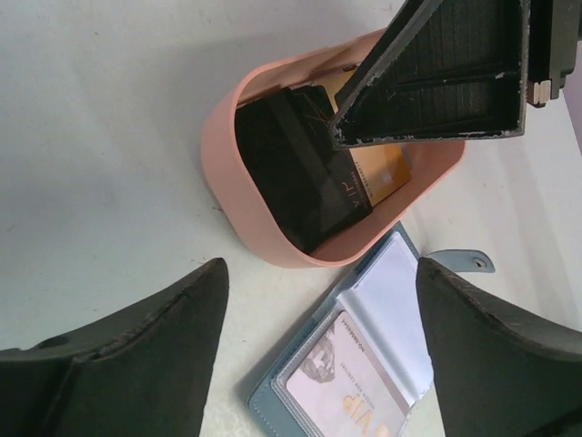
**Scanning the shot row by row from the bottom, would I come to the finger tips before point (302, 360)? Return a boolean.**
False.

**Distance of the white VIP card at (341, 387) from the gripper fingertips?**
10.0 centimetres.

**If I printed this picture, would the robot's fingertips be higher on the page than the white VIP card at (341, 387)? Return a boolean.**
True.

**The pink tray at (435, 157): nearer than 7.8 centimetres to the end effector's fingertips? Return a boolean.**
False

